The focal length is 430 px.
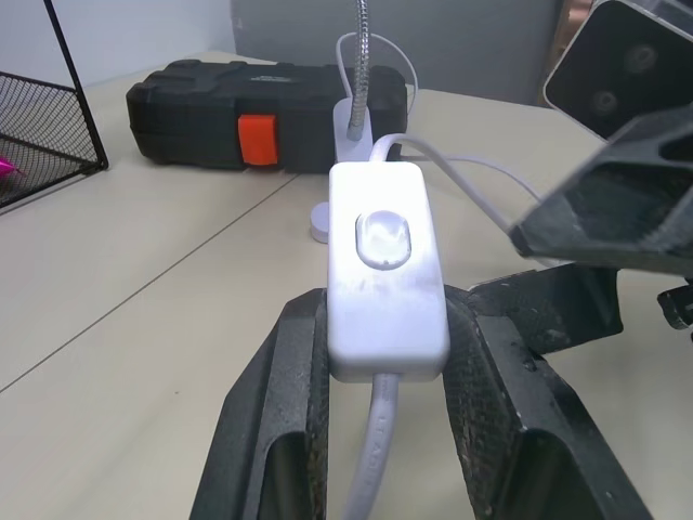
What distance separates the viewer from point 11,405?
0.194 m

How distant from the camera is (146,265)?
0.898 feet

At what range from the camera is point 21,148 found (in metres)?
0.406

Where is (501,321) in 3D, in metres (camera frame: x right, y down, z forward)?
(0.027, 0.010, 0.074)

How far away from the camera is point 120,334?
229mm

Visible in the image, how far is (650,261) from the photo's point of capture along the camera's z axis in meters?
0.063

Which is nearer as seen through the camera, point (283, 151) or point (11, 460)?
point (11, 460)

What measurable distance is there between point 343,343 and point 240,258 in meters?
0.214

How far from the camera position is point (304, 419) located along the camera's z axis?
2.39 inches

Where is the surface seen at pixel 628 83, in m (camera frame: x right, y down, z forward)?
(0.088, -0.055, 0.130)

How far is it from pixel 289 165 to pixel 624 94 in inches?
10.78

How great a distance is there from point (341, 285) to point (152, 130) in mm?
341

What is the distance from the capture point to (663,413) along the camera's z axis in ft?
0.630

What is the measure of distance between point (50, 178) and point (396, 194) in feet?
1.258

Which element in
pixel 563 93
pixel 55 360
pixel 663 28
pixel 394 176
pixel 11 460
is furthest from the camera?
pixel 55 360

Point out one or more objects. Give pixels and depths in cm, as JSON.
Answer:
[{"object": "small white switch", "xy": [387, 271], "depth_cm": 8.4}]

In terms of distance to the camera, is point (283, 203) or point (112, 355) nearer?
point (112, 355)

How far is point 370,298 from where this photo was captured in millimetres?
82
